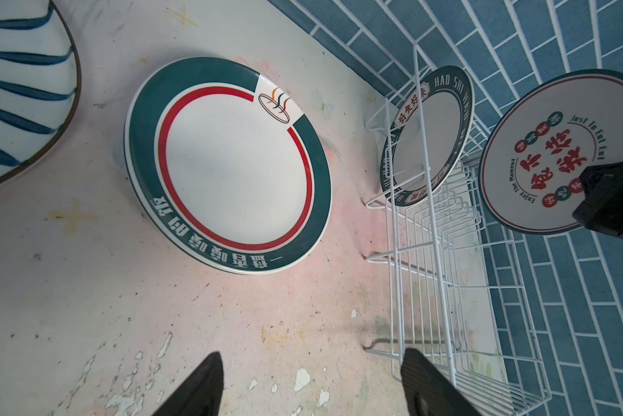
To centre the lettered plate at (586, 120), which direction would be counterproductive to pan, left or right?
Left
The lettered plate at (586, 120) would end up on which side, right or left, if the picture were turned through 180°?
Left
